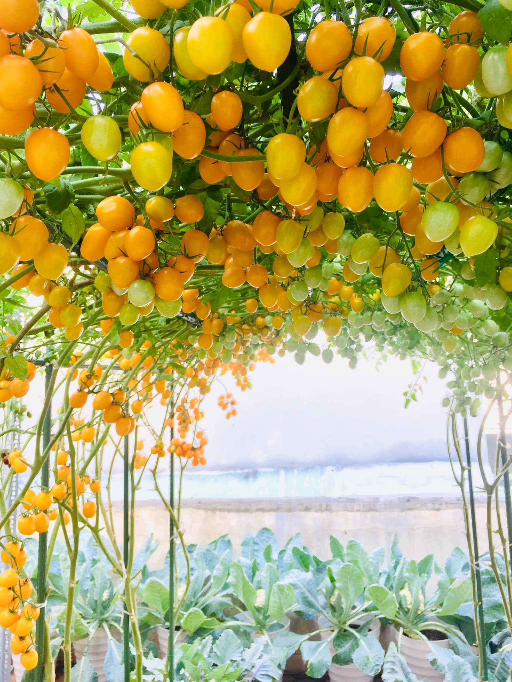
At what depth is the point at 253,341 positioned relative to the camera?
1674mm

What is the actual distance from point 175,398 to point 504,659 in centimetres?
187

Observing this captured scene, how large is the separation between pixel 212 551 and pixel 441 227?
123 inches

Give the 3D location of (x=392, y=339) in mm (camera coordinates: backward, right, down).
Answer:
(-1917, 545, -5)

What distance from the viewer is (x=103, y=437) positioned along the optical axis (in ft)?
4.60

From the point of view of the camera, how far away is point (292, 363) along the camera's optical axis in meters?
3.74

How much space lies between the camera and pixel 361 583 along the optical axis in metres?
2.49

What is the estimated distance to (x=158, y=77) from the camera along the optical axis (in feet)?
0.97

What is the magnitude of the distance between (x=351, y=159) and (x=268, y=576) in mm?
2797

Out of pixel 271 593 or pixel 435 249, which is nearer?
pixel 435 249

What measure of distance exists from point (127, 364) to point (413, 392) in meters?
1.64

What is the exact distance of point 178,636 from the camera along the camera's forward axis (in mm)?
2566

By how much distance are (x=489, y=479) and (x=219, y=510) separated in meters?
1.94

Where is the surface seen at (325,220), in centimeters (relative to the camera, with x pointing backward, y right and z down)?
(-53, 8, -13)

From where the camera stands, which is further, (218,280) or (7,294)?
(218,280)

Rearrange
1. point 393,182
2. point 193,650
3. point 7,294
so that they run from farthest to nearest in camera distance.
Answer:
point 193,650, point 7,294, point 393,182

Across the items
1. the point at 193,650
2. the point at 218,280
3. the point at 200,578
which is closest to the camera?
the point at 218,280

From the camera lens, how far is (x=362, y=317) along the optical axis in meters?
1.24

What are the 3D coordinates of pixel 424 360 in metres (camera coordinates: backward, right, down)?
(-2.86, 1.01, 0.12)

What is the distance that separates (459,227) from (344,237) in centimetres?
20

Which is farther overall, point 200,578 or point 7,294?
point 200,578

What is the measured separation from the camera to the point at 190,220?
1.53 feet

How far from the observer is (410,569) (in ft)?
8.90
